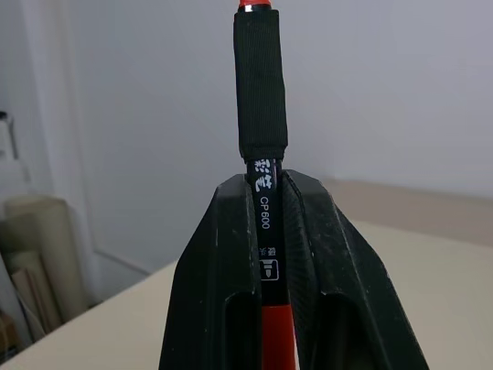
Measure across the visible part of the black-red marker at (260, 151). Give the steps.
True span ≈ 1.1 cm
Edge pixels: (241, 152), (284, 150)
Span in the image = √((284 − 241)² + (152 − 150)²) = 43 px
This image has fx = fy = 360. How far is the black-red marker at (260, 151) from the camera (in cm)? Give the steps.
Depth = focal length × true span ÷ span in the image = 360 × 1.1 ÷ 43 = 9.2 cm
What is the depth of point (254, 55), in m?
0.098
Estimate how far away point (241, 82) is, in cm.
9.8
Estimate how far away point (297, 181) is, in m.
0.091
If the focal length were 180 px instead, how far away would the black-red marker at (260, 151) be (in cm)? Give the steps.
Depth = focal length × true span ÷ span in the image = 180 × 1.1 ÷ 43 = 4.6 cm
